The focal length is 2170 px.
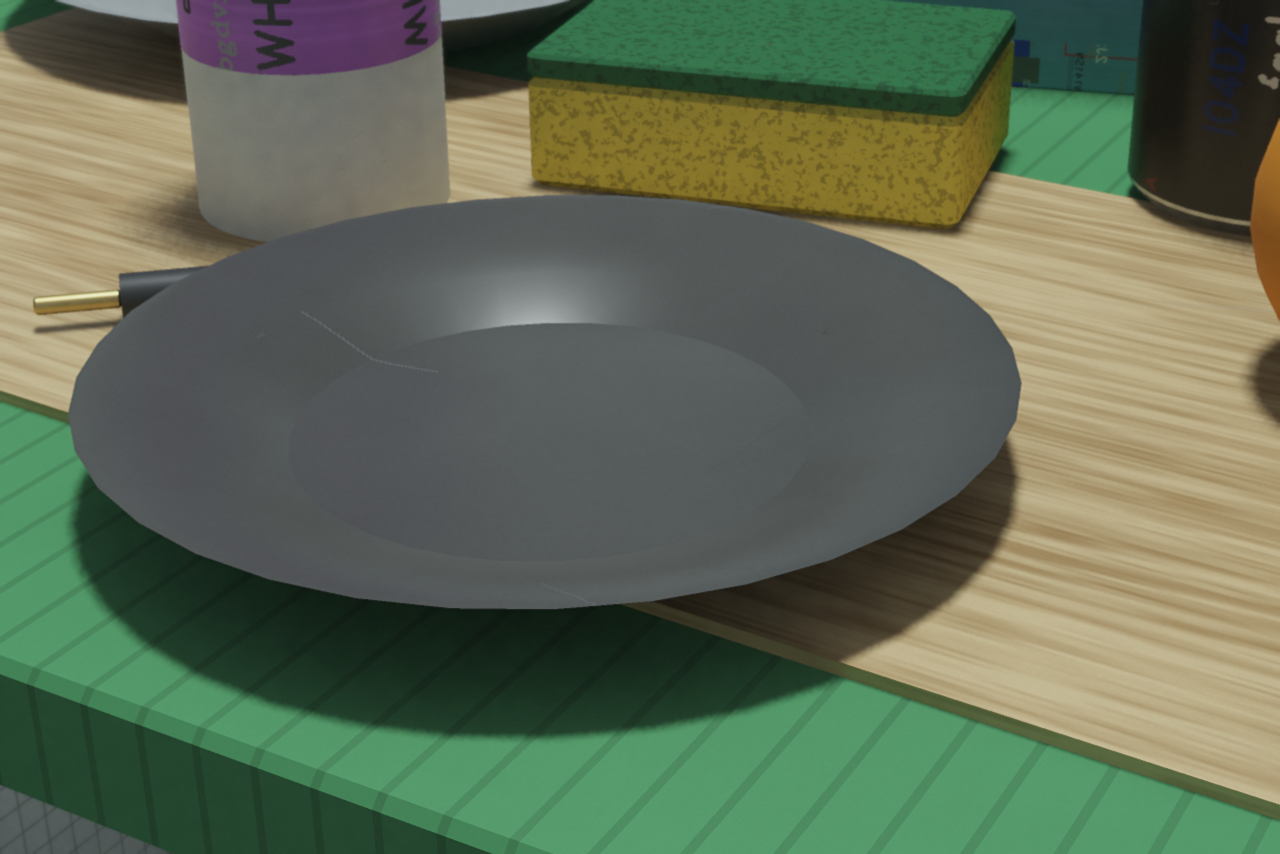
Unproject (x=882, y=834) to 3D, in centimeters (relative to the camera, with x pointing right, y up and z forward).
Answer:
(3.4, -5.7, 30.4)

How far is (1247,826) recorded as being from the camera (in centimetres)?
30.4

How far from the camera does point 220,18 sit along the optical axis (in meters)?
0.476

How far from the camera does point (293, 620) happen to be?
0.356 m

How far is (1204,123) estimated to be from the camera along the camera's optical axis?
0.483m

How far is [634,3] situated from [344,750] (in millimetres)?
276

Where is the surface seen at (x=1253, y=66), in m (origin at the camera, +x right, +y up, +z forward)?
(0.133, 0.078, 0.471)

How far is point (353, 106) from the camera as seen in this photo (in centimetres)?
48.3

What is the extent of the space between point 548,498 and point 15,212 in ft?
0.661

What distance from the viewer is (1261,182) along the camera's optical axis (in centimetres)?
40.6

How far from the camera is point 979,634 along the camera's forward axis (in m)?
0.345

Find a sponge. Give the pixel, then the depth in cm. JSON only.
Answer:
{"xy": [776, 104], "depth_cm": 49.7}

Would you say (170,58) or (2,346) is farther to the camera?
(170,58)

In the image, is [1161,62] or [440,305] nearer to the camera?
[440,305]

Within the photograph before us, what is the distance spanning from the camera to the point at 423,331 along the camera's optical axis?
439 mm

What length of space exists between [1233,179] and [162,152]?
26.4 centimetres

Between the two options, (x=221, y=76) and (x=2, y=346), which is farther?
(x=221, y=76)

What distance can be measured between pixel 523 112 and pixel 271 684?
26.9cm
